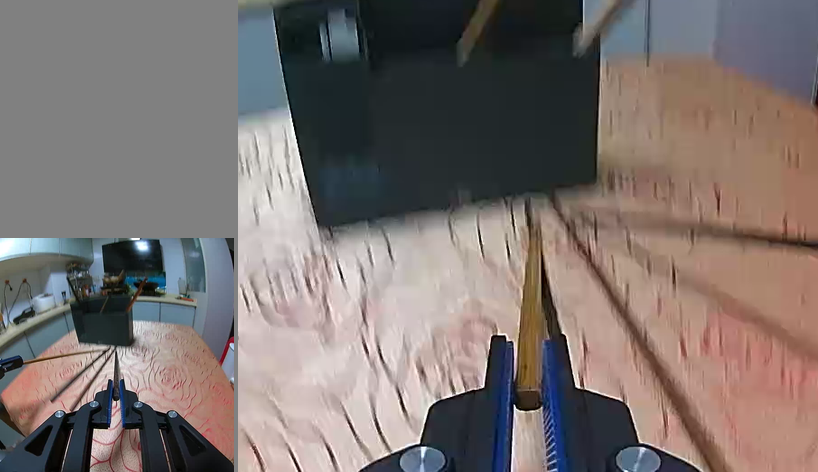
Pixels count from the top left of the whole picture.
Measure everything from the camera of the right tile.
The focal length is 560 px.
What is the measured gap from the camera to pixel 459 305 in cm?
31.6

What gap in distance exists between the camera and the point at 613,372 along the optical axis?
10.61 inches

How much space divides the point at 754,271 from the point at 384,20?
293 millimetres

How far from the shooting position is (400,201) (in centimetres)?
38.0

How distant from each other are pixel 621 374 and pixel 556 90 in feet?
0.642

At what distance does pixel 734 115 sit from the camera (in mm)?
546

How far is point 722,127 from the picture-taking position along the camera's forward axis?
0.523 metres

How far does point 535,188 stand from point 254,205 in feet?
0.755

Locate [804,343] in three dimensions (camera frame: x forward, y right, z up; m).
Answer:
(0.277, 0.152, -0.060)

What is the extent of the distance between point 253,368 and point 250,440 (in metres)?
0.051

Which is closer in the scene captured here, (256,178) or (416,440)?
(416,440)

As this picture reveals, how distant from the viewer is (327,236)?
37.9 cm

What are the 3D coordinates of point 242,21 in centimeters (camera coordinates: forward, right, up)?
(100.7, -60.6, 45.1)

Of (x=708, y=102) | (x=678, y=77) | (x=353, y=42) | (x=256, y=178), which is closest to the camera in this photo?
(x=353, y=42)

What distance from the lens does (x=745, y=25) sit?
1032 mm

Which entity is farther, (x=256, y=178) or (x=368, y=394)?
(x=256, y=178)

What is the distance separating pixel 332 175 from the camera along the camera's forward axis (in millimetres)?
356
